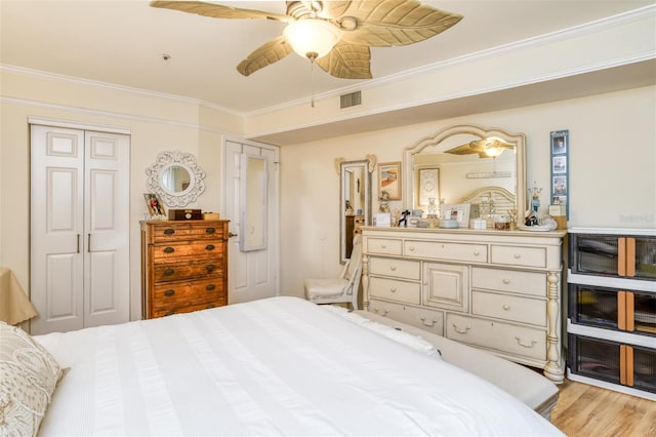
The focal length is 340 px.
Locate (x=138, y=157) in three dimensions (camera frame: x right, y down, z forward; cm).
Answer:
(-207, -67, 377)

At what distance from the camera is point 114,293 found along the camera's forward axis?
12.1 feet

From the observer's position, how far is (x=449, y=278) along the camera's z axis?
3043 mm

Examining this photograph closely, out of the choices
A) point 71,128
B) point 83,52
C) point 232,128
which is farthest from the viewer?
point 232,128

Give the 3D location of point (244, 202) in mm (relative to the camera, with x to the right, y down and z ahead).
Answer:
(-1113, -212, 4594)

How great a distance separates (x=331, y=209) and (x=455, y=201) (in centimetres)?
164

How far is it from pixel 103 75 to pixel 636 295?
15.8ft

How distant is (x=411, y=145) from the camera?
377cm

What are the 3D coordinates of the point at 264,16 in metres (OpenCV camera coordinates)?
(-0.29, -0.93, 1.59)

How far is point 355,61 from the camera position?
1969 mm

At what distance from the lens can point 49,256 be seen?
3320 mm

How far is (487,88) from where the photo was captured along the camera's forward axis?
9.01ft

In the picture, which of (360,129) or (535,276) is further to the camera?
(360,129)

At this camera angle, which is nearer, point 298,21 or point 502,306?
point 298,21

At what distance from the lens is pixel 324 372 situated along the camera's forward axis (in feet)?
4.13

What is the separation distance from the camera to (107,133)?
3.62 m

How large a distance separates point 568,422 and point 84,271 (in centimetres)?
425

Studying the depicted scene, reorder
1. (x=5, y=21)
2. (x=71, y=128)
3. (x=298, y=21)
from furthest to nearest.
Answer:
(x=71, y=128) → (x=5, y=21) → (x=298, y=21)

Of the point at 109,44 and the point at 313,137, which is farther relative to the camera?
the point at 313,137

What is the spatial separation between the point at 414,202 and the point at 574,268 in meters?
1.55

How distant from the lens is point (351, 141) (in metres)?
4.31

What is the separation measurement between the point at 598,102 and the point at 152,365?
3.55m

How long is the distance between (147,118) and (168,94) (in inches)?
14.0
